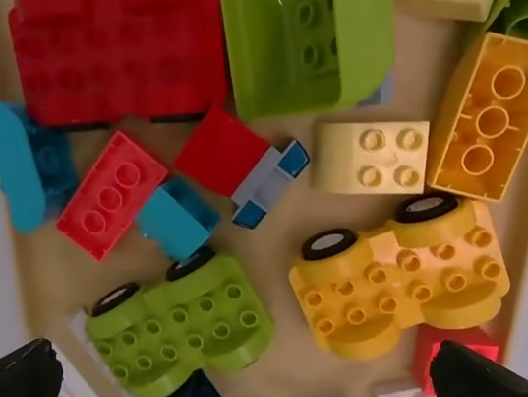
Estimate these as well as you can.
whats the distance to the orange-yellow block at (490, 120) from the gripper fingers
5.8 in
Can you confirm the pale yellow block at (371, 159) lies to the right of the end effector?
yes
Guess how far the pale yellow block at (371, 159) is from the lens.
6.7 in
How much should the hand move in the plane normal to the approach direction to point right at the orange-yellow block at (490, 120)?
4.2 in to the right; 1.6 in up
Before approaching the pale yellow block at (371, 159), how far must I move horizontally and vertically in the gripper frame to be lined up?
2.3 in to the right; 0.9 in up
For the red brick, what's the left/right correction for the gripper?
2.6 in to the left
